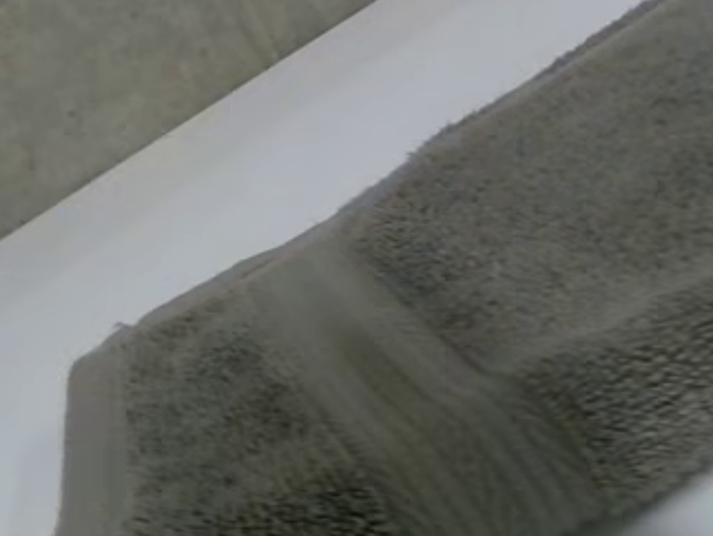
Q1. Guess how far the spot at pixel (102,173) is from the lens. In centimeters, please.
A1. 65.0 cm

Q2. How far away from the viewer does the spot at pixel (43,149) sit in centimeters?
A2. 63.0 cm

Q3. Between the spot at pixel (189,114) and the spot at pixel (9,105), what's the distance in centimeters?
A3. 12.9 cm

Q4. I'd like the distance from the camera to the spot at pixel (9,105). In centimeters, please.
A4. 61.3 cm

